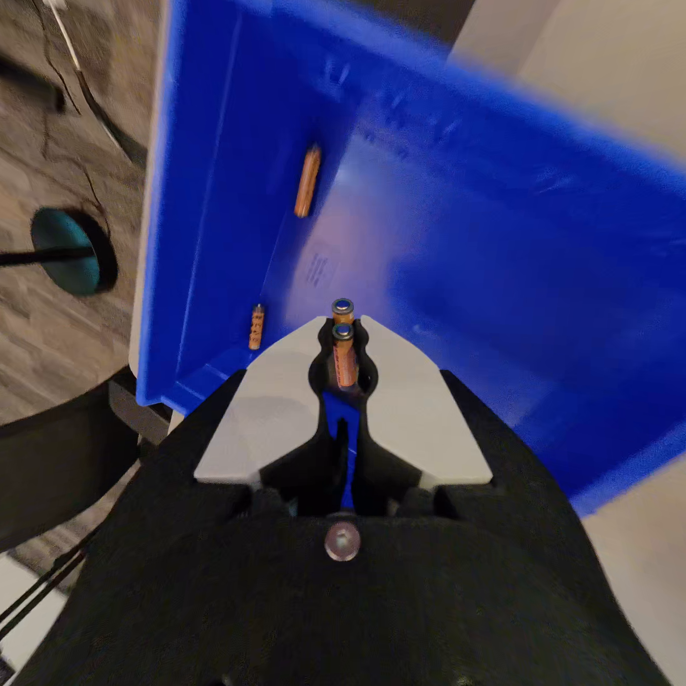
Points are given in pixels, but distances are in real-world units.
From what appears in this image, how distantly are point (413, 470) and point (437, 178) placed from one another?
180mm

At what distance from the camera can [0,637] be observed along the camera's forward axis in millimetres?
840

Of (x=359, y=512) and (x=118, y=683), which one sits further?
(x=359, y=512)

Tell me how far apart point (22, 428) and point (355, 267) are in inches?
31.15

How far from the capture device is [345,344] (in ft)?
0.419

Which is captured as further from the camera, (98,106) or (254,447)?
(98,106)

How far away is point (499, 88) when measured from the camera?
0.082m

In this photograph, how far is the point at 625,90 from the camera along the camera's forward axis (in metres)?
0.144

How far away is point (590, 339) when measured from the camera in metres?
0.190

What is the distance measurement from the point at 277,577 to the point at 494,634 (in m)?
0.032

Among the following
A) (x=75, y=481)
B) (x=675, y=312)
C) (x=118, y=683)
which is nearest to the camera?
(x=118, y=683)

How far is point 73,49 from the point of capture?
2.887 ft

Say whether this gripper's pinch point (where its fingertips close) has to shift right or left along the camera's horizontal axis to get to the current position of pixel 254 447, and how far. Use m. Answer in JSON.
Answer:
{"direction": "left", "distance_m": 0.022}

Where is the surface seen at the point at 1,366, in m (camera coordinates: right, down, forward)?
(-2.218, 0.154, 1.868)

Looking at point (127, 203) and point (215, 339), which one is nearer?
point (215, 339)

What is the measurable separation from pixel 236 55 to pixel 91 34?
1.403 m

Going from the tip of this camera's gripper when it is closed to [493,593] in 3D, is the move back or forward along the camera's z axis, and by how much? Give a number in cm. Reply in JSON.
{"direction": "back", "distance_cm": 10.0}

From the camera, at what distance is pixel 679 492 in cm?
21.2

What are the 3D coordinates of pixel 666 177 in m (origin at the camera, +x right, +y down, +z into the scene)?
(0.090, -0.046, 0.080)

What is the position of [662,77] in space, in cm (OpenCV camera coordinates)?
(15.4, -12.8, 13.9)

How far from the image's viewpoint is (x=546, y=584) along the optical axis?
1.73 inches

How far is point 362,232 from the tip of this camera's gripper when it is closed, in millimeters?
94

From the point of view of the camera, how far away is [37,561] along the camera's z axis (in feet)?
10.068

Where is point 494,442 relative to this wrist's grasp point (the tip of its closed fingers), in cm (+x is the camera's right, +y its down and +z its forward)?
(3.6, 3.5, -7.3)

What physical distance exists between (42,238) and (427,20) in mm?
1730

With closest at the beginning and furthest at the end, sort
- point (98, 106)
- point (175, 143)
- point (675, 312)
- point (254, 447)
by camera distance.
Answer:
point (254, 447) → point (175, 143) → point (675, 312) → point (98, 106)

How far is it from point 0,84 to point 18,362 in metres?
1.496
